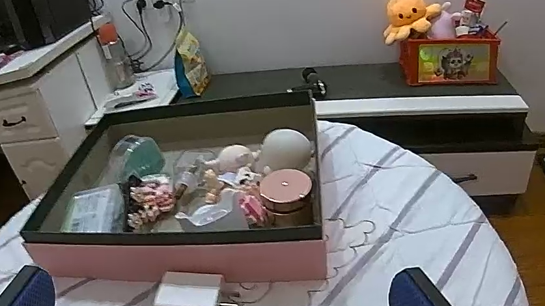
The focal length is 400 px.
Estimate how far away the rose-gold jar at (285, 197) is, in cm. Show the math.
Real size ≈ 4.1 cm
Edge pixels: (260, 198), (311, 197)
Apparent size = √((311 − 260)² + (198 − 197)²) = 51 px
Depth = focal length × real size / apparent size = 400 × 4.1 / 51 = 32.2 cm
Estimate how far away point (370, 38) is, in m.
1.310
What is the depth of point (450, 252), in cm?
28.7
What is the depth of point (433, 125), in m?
1.086
